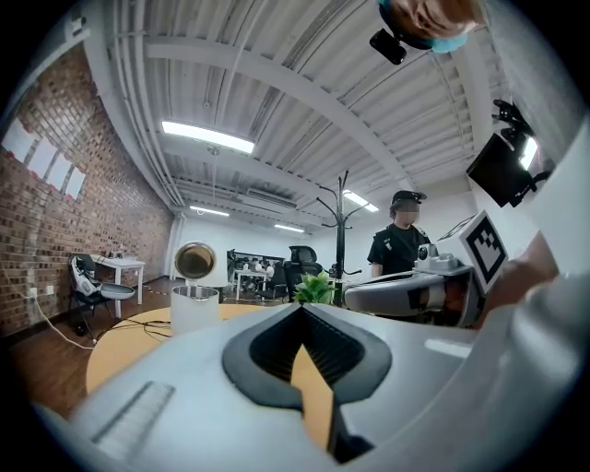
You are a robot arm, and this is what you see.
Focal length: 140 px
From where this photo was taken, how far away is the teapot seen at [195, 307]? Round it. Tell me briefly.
Roughly 0.3 metres from the viewpoint.
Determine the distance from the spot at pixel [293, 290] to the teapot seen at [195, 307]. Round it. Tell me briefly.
~1.2 metres
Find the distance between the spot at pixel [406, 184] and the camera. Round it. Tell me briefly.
Its depth is about 2.3 metres.
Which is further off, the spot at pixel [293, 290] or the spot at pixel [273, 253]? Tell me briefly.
The spot at pixel [273, 253], it's more distant.
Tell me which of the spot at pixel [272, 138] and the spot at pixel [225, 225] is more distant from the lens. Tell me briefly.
It's the spot at pixel [225, 225].
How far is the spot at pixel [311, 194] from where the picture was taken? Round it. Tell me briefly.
About 3.3 metres.
